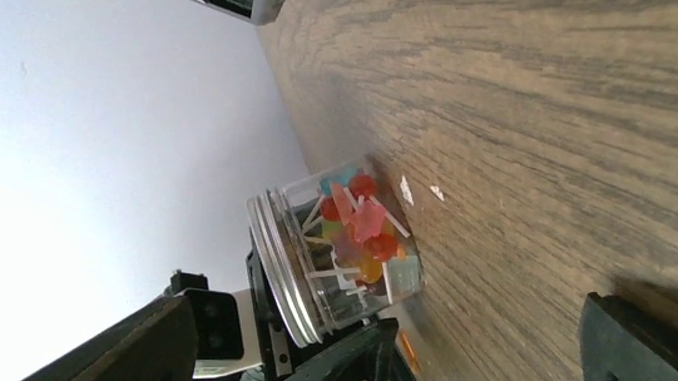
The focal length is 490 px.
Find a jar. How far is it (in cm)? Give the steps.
Position in the image: (330, 232)
Opposite edges: (308, 178), (363, 317)
Span in pixels = sqrt((363 - 308)^2 + (317 - 178)^2) = 149 px
True span: about 7.5 cm
Distance = focal length * true span / span in pixels = 490 * 7.5 / 149 = 24.7 cm
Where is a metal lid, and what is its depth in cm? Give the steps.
Position in the image: (277, 253)
Opposite edges: (257, 197), (310, 344)
Span in pixels = sqrt((310 - 257)^2 + (344 - 197)^2) = 156 px
True span: about 7.6 cm
Distance = focal length * true span / span in pixels = 490 * 7.6 / 156 = 23.9 cm
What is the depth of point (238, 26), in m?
0.688
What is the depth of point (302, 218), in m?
0.240
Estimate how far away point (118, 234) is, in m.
0.698
